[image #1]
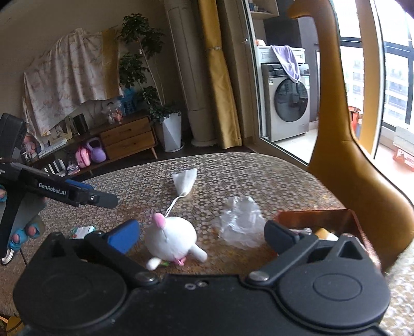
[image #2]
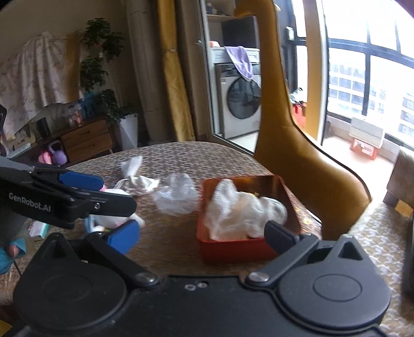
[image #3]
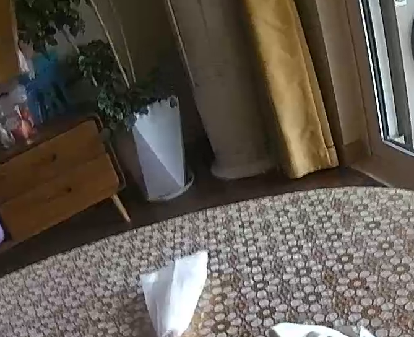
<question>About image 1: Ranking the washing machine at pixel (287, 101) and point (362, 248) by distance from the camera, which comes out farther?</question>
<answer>The washing machine at pixel (287, 101) is the more distant one.</answer>
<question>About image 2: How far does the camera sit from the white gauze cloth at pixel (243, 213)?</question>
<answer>Looks like 0.33 m.</answer>
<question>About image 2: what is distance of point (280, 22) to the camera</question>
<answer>Roughly 1.75 m from the viewpoint.</answer>
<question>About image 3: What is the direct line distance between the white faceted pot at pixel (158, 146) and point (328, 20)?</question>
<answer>Straight line: 0.80 m.</answer>
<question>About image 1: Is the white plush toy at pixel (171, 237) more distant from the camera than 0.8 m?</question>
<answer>no</answer>
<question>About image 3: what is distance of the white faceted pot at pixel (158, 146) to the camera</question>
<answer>About 1.83 m.</answer>
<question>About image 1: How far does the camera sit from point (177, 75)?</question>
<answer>The depth is 1.74 m.</answer>
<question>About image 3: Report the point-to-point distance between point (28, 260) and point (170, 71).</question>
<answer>Best guess: 0.95 m.</answer>
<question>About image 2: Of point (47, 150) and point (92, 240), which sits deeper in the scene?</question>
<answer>Point (47, 150) is deeper.</answer>
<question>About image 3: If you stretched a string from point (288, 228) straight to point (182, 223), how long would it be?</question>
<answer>Estimated: 0.17 m.</answer>
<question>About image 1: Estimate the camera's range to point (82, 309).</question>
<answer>Estimated at 0.04 m.</answer>
